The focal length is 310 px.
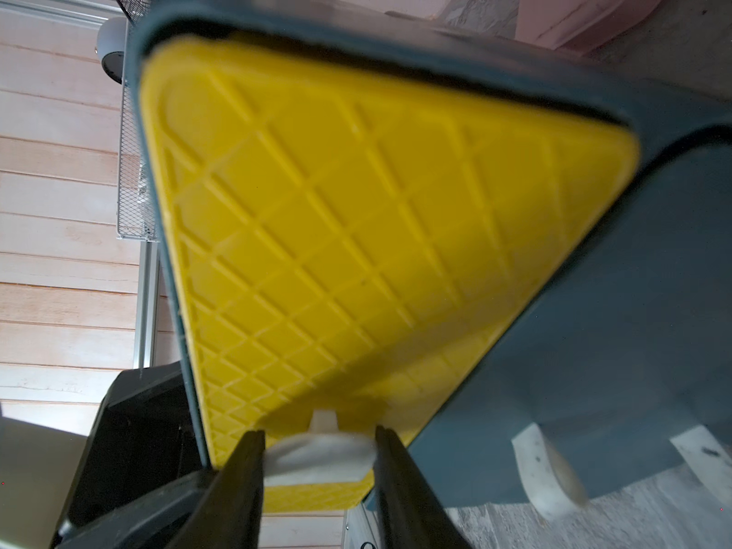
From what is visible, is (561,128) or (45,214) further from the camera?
(45,214)

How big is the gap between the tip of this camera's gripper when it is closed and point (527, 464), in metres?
0.067

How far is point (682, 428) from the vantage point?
13.3cm

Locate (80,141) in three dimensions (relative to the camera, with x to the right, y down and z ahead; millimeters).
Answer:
(-488, -212, 455)

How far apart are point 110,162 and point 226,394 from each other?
0.609 meters

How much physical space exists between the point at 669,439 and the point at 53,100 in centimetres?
77.8

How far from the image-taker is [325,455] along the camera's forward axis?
8.2cm

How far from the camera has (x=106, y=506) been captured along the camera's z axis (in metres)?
0.128

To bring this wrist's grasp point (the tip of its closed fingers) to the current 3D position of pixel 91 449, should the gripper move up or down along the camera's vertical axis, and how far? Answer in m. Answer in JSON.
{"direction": "down", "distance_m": 0.031}

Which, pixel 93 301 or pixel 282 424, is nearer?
pixel 282 424

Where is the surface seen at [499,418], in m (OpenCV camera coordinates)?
(0.042, 0.044, 0.108)

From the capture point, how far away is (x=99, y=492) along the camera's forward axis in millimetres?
128

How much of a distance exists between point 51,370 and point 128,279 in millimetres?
205

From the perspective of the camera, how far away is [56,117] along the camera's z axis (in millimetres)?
440

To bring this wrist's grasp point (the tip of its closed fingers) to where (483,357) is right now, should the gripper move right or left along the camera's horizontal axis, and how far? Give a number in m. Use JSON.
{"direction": "right", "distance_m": 0.043}

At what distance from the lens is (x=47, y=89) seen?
43.2 centimetres

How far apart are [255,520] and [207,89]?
3.13 inches

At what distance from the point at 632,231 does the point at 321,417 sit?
0.255ft

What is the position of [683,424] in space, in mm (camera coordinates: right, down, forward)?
(112, 50, 130)

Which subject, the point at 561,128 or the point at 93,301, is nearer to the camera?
the point at 561,128

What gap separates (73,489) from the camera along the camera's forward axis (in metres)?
0.121

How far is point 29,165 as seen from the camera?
43.5 centimetres

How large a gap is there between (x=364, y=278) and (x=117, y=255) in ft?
2.044

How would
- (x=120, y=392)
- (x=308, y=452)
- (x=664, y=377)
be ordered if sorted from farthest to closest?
(x=120, y=392)
(x=664, y=377)
(x=308, y=452)

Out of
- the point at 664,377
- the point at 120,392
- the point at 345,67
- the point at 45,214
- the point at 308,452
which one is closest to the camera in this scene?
the point at 345,67

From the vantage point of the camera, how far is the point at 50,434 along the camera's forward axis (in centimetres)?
13.6

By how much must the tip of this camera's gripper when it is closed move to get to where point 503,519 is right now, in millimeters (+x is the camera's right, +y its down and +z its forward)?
(123, 137, 178)
